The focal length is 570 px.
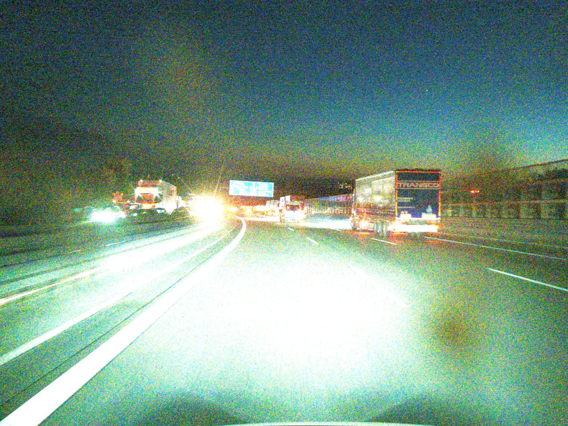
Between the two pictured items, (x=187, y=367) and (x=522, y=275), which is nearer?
(x=187, y=367)

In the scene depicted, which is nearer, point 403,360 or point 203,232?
point 403,360

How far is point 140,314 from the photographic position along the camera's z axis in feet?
27.9

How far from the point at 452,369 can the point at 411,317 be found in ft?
8.99

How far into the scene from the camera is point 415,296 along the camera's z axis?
10375 mm

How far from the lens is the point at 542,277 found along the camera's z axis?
13377 mm

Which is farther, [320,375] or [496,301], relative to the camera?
[496,301]

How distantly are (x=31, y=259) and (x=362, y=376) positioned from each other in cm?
451

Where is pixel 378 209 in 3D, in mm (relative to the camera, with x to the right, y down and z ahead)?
(6000, -210, 36279)

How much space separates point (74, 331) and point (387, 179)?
2835cm

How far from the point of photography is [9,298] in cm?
741

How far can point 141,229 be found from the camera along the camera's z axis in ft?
43.5

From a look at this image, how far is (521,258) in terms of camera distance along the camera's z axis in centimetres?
1859

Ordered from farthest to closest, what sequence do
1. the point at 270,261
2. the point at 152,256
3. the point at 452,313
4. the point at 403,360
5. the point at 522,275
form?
the point at 270,261, the point at 152,256, the point at 522,275, the point at 452,313, the point at 403,360

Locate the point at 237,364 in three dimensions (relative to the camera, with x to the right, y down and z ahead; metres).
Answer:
(-0.47, 1.44, 5.76)

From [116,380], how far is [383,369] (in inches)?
98.6

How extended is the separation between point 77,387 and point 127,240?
282 inches

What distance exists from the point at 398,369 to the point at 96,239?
643 cm

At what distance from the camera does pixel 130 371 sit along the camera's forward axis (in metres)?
5.52

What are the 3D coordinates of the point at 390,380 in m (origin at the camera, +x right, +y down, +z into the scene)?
(0.98, 1.47, 5.25)

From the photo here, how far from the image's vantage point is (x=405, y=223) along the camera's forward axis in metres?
31.4

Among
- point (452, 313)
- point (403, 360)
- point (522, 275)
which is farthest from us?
point (522, 275)

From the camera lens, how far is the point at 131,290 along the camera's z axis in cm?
1051
